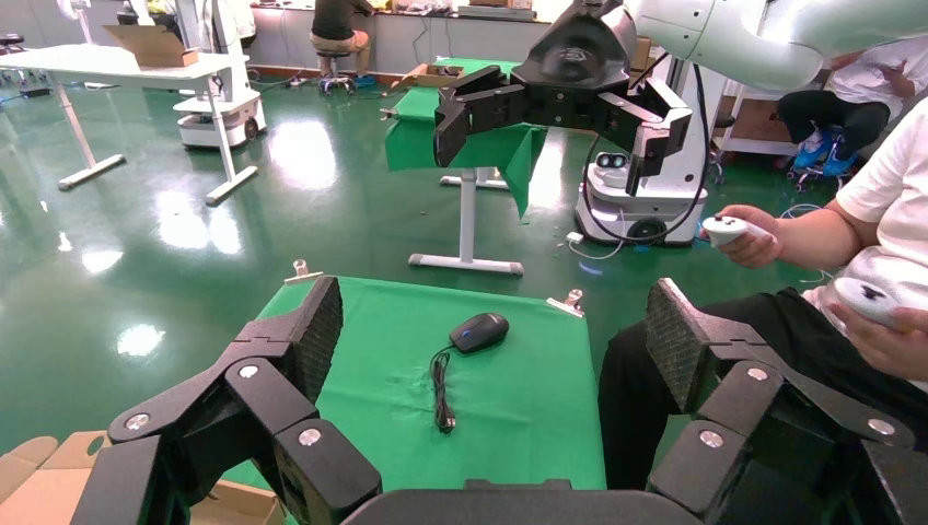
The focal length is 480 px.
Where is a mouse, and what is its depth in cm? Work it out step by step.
Position in the image: (482, 333)
Edge pixels: (455, 345), (506, 319)
Size in the image = √((506 − 455)² + (345 − 319)²) = 57 px
Real size ≈ 10.6 cm
Depth = focal length × real size / size in the image = 480 × 10.6 / 57 = 89.3 cm
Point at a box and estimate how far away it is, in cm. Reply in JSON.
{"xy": [46, 469], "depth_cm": 58.6}
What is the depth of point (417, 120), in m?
2.003
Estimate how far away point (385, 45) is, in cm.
535.7
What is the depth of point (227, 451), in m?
0.101
